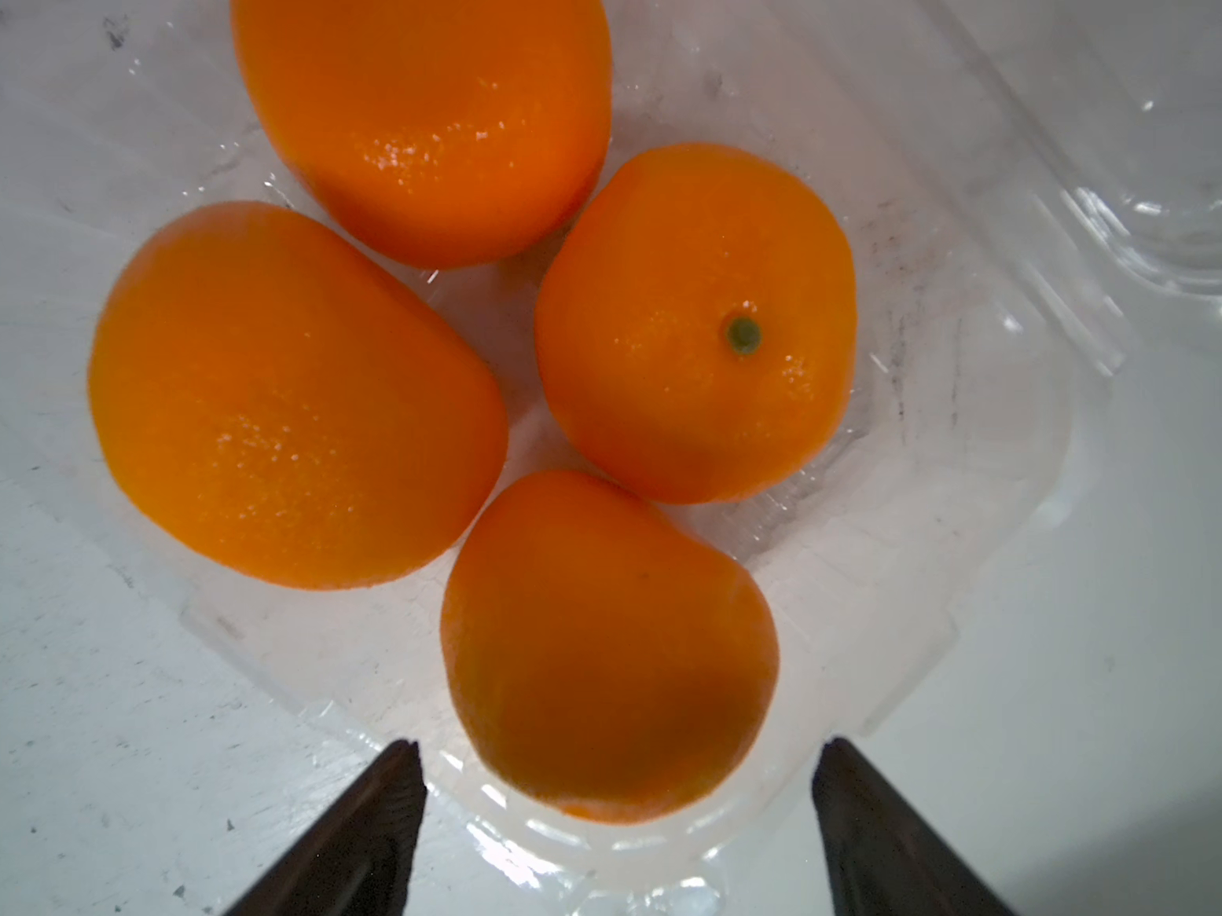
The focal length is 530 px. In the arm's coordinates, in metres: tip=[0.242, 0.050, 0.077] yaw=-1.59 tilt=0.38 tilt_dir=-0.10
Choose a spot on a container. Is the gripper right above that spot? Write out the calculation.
Container: at (61, 119)
Going straight down, the gripper lands at: (624, 766)
Error right in the image: about -0.150 m
Error up in the image: about 0.131 m
Image right, in the arm's axes = (cos(yaw), sin(yaw)) = (cos(-1.59), sin(-1.59)) = (-0.019, -1.000)
Image up, in the arm's axes = (-sin(yaw), cos(yaw)) = (1.000, -0.019)
Move = error right * image right + error up * image up = -0.150 * (-0.019, -1.000) + 0.131 * (1.000, -0.019) = (0.134, 0.148) m
New position = tip + move = (0.242, 0.050) + (0.134, 0.148) = (0.376, 0.198) m
Distance to move = sqrt(0.134^2 + 0.148^2) = 0.200 m
Lined up (within 0.02 m)? 0.200 >= 0.02, so no
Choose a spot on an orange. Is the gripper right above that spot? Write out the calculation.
Orange: at (297, 410)
Going straight down, the gripper lands at: (624, 766)
Error right in the image: about -0.054 m
Error up in the image: about 0.059 m
Image right, in the arm's axes = (cos(yaw), sin(yaw)) = (cos(-1.59), sin(-1.59)) = (-0.019, -1.000)
Image up, in the arm's axes = (-sin(yaw), cos(yaw)) = (1.000, -0.019)
Move = error right * image right + error up * image up = -0.054 * (-0.019, -1.000) + 0.059 * (1.000, -0.019) = (0.060, 0.053) m
New position = tip + move = (0.242, 0.050) + (0.060, 0.053) = (0.302, 0.103) m
Distance to move = sqrt(0.060^2 + 0.053^2) = 0.080 m
Lined up (within 0.02 m)? 0.080 >= 0.02, so no
